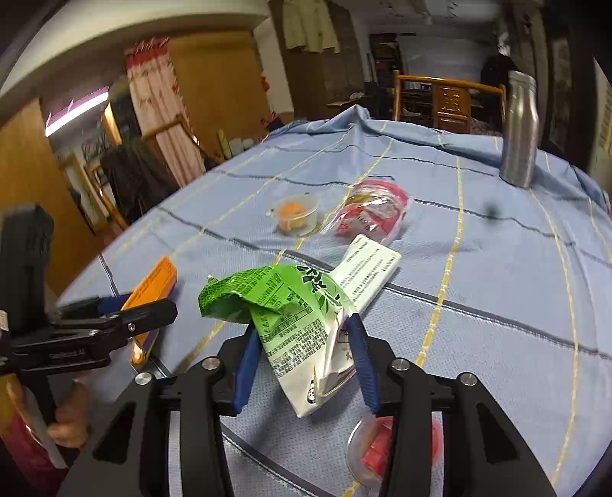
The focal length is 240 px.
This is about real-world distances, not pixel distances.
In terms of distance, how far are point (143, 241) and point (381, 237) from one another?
0.37 m

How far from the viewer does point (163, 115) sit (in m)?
1.28

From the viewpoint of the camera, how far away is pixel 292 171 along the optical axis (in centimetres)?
42.3

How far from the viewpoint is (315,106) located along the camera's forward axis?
2.02 metres

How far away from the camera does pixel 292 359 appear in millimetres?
104

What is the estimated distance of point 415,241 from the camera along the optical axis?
0.23 metres

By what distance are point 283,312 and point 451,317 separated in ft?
0.43

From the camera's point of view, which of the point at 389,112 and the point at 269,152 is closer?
the point at 269,152

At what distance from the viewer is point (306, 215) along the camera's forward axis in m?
0.25

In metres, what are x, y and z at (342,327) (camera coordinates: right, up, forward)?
(0.018, -0.034, 0.115)

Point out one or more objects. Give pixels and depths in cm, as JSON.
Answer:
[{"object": "crumpled green wrapper", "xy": [283, 306], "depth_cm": 11.1}, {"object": "white leaflet", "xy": [369, 268], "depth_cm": 18.1}, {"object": "desk", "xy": [497, 268], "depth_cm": 17.4}]

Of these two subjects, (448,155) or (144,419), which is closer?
(144,419)

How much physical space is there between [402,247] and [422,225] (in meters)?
0.05

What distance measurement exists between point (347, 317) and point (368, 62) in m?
5.46

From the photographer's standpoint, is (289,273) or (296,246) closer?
(289,273)

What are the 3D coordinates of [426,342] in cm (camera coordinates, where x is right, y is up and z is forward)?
(8.4, -5.8, 14.5)

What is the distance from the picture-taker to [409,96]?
8.589ft

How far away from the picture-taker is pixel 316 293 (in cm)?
12.3
